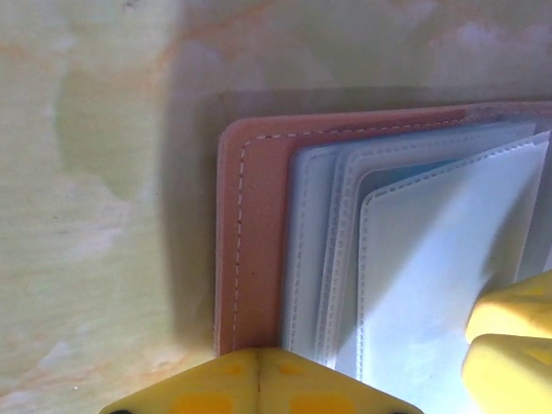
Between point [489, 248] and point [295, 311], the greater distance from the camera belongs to point [489, 248].
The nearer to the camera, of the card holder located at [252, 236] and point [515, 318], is the card holder located at [252, 236].
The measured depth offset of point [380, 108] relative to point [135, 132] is 2.4 centimeters.
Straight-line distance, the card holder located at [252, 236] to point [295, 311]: 2.1 centimeters.
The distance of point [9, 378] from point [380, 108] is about 8.7 centimeters.
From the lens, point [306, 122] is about 7.5 centimeters away.
